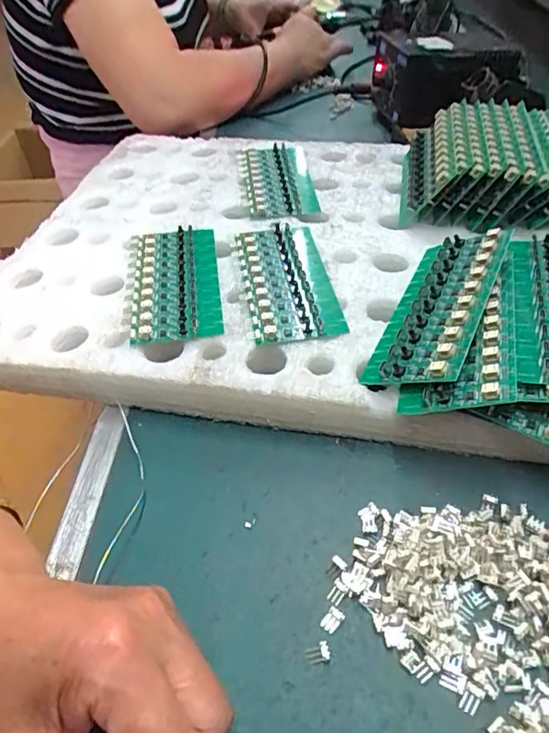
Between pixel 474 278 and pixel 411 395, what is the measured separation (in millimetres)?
93

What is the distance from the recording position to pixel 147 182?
53.1cm

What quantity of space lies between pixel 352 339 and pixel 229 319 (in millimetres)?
87

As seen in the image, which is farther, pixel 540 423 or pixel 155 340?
pixel 155 340

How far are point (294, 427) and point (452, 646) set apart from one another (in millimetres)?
146

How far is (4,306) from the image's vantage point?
0.40 meters

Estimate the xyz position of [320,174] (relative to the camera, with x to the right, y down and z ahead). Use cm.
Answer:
(4.5, -19.0, 53.1)

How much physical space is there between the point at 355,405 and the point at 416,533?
7.7 cm

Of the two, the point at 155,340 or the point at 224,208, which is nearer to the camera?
the point at 155,340

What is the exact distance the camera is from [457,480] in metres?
0.31

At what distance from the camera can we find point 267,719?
0.23 meters

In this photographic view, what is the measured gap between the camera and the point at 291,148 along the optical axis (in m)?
0.56

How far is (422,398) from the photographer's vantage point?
295mm

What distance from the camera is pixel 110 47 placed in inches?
26.52

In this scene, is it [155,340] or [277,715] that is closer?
[277,715]

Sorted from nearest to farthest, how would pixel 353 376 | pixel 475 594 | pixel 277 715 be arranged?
pixel 277 715, pixel 475 594, pixel 353 376

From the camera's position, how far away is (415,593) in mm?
254

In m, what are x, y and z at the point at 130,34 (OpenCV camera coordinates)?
(-0.179, -0.411, 0.664)

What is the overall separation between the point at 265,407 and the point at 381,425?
0.231 feet

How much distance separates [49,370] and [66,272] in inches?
4.56

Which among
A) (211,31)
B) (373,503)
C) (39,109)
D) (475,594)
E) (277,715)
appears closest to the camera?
(277,715)

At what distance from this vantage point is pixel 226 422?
0.35 meters

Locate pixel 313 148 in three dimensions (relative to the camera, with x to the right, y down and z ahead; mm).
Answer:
(41, -232, 572)
